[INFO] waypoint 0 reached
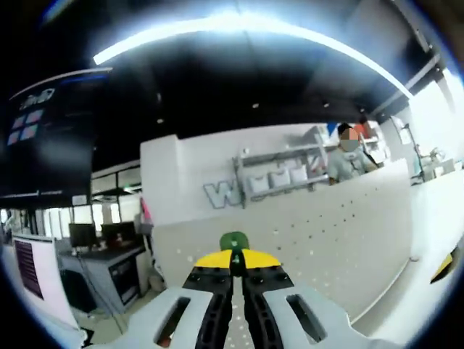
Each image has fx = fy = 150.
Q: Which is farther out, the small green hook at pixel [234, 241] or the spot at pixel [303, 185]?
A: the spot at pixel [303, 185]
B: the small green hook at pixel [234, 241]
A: A
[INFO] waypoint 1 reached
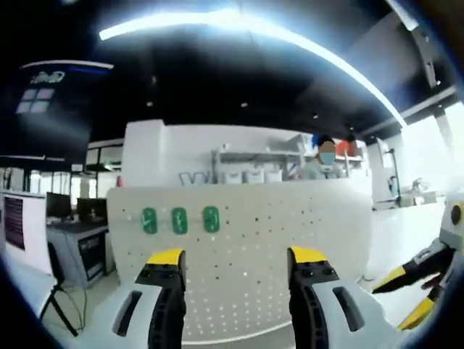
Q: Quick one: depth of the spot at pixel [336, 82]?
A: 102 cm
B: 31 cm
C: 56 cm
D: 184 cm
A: D
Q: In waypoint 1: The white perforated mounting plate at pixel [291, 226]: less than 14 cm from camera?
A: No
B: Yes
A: A
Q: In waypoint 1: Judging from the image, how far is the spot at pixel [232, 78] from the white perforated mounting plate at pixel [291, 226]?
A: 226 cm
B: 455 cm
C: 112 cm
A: A
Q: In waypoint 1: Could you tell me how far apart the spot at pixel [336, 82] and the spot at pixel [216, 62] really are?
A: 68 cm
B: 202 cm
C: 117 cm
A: B
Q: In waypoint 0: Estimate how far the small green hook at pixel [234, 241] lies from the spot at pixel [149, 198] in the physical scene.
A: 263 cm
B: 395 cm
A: A
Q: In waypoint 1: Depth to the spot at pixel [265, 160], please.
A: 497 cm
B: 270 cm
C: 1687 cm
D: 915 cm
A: B
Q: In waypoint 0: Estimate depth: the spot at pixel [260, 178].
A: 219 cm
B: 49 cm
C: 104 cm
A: A
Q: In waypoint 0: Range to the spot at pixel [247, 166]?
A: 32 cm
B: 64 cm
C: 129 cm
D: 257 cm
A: D
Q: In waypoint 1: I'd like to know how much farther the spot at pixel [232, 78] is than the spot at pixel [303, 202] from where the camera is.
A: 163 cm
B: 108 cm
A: A
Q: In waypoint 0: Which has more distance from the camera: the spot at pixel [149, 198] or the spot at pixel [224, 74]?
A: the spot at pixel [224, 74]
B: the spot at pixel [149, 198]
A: B
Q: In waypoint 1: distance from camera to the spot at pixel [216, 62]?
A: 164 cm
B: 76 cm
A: A
